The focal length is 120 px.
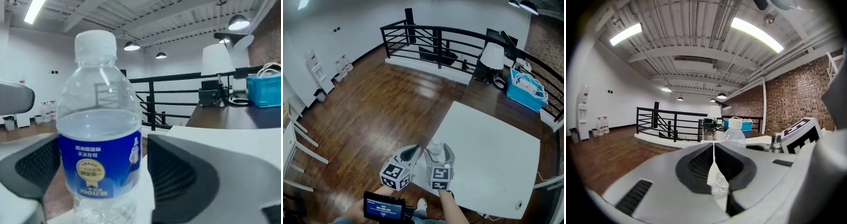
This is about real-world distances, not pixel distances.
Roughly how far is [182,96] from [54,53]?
4721mm

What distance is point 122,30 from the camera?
10.196 ft

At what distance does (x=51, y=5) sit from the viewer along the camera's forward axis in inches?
53.10

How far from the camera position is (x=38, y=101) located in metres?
2.305

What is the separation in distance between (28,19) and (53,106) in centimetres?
221.2

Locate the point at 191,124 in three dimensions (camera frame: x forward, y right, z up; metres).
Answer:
(0.591, 0.240, -0.067)

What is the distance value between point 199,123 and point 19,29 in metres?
3.726

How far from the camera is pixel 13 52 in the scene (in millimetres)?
1461

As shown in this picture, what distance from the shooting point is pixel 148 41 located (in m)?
4.404

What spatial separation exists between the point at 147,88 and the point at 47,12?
4516mm

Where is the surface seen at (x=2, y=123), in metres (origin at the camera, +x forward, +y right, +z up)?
(1.709, -3.128, -0.594)

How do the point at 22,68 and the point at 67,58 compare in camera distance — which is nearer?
the point at 22,68

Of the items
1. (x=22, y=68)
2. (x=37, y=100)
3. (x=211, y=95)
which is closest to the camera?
(x=211, y=95)

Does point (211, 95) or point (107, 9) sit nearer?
point (211, 95)

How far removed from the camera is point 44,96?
7.848 feet

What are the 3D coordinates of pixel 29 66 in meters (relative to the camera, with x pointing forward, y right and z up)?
(1.891, -2.650, 0.959)

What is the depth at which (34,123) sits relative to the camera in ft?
7.690

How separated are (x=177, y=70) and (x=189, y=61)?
61.4cm

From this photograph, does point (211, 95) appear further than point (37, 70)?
No

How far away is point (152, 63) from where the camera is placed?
543.3 centimetres

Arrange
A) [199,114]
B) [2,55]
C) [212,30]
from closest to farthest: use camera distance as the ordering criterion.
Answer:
1. [199,114]
2. [2,55]
3. [212,30]

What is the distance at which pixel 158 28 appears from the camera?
3650 millimetres

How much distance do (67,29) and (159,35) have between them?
3441 millimetres
